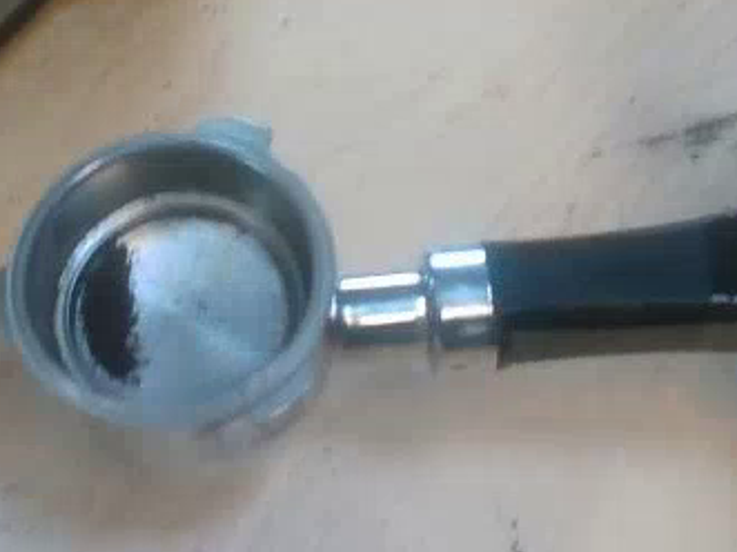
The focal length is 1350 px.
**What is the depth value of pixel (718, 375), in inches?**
Maybe 13 inches.

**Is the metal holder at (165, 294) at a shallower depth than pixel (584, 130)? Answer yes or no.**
yes

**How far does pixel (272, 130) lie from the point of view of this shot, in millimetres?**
That's 348 millimetres.

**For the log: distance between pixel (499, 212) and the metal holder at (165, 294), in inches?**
They're about 4 inches apart.

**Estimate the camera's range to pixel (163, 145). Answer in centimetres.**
About 30 centimetres.

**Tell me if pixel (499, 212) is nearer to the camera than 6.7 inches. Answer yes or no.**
no

